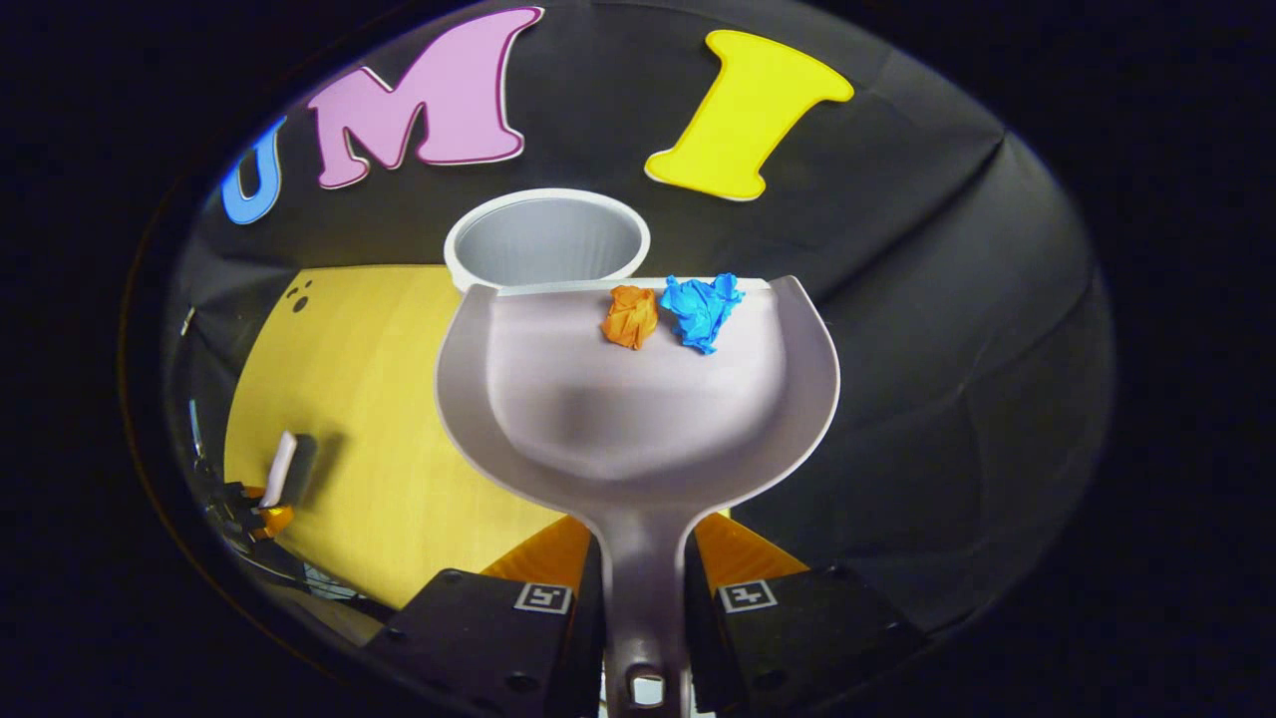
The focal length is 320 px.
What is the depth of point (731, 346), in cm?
18.0
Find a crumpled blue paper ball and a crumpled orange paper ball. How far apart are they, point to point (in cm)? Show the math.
Crumpled blue paper ball: pixel (702, 310), depth ≈ 17.6 cm
Crumpled orange paper ball: pixel (630, 315), depth ≈ 17.8 cm
Difference across the image ≈ 4.1 cm
Depth difference = 17.8 - 17.6 = 0.2 cm
Straight-line distance = sqrt(difference across the image^2 + depth difference^2) = sqrt(4.1^2 + 0.2^2) = 4.1 cm
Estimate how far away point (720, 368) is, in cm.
17.7
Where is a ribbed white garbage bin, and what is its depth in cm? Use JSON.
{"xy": [546, 238], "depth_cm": 38.9}
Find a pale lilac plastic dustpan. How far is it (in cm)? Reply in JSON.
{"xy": [638, 420], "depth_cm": 16.8}
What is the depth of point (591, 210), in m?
0.34
